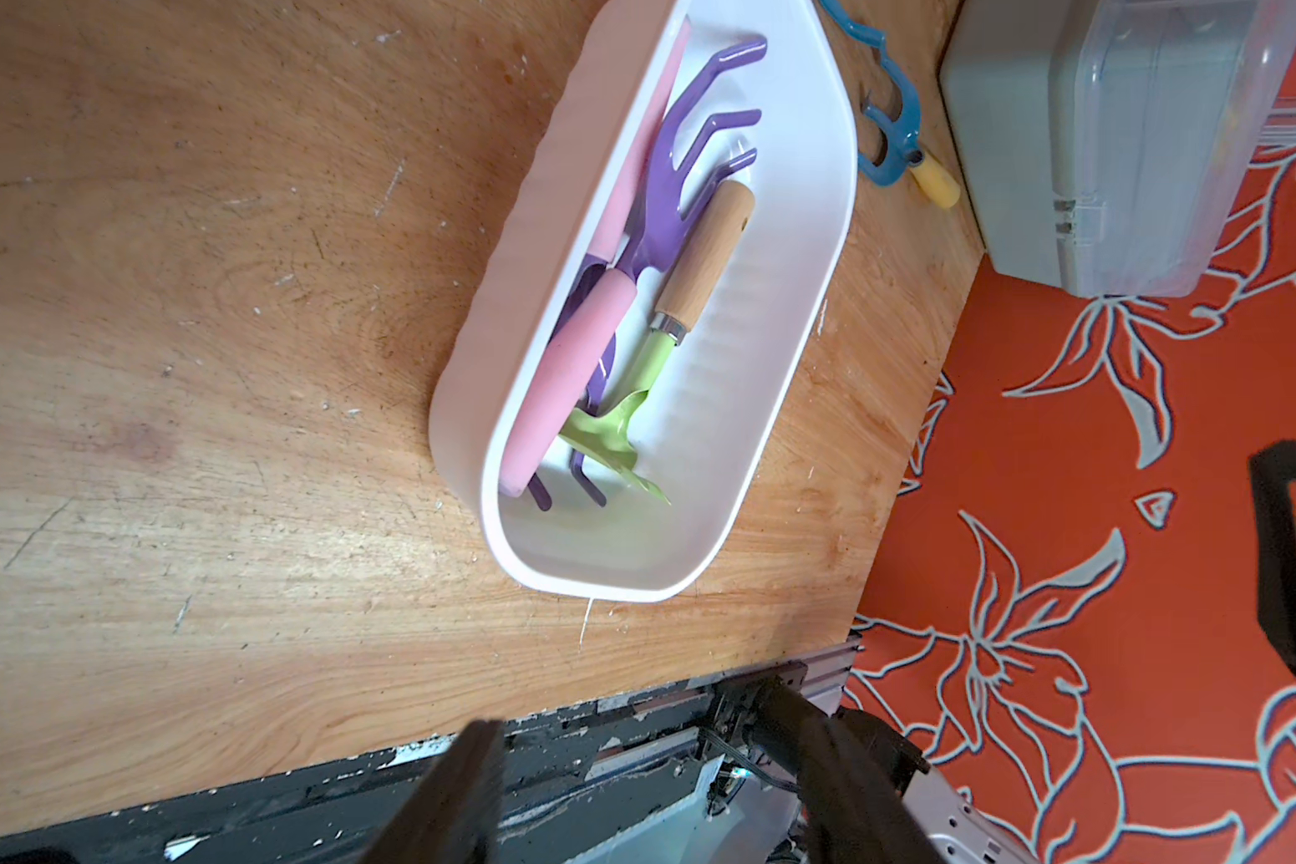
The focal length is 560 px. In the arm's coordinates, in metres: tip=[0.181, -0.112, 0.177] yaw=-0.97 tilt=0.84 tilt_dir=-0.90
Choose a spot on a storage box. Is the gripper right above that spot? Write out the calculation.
Storage box: at (773, 332)
Where the gripper would land: (300, 449)
Gap right in the image ≈ 0.223 m
Gap up in the image ≈ 0.004 m
Image right, in the arm's axes = (cos(yaw), sin(yaw)) = (cos(-0.97), sin(-0.97)) = (0.565, -0.825)
Image up, in the arm's axes = (-sin(yaw), cos(yaw)) = (0.825, 0.565)
Move = gap right · image right + gap up · image up = 0.223 · (0.565, -0.825) + 0.004 · (0.825, 0.565) = (0.129, -0.182) m
Target = tip + move = (0.181, -0.112) + (0.129, -0.182) = (0.310, -0.294) m
Distance to move = √(0.129² + (-0.182)²) = 0.223 m
Lined up (within 0.02 m)? 0.223 ≥ 0.02, so no
